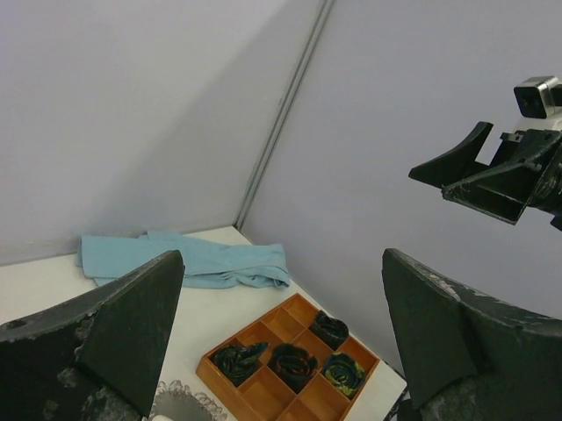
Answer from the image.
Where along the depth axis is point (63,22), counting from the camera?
I'd estimate 558mm.
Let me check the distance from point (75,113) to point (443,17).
815mm or so.
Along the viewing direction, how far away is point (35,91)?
Depth: 580mm.
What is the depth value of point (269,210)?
Approximately 1148mm.
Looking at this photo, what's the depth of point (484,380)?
It's about 72mm away.
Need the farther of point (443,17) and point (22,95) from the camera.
That's point (443,17).
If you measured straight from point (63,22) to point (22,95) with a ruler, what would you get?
Best guess: 140mm.
